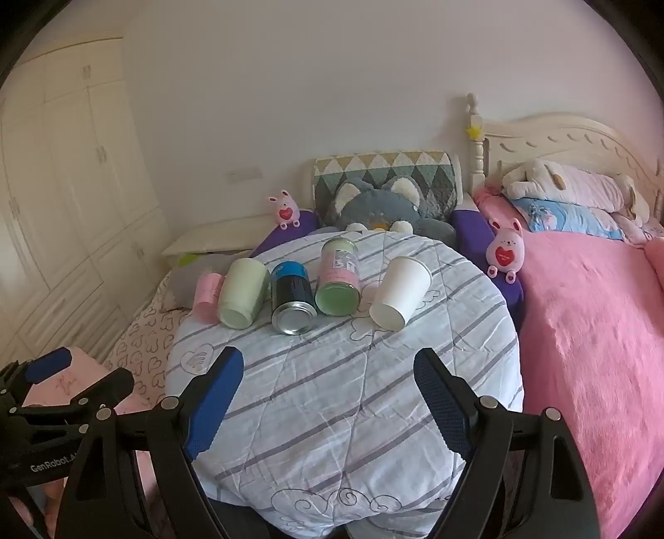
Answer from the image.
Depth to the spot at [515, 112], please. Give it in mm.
Depth: 776 millimetres.
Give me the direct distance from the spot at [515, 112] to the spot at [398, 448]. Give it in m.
Best guess: 1.429 metres.
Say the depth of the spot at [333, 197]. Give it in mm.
1138 millimetres.
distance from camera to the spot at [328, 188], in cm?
Roughly 113.8 centimetres.
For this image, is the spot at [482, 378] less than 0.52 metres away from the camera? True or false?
true
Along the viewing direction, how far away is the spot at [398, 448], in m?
0.203 metres or so.
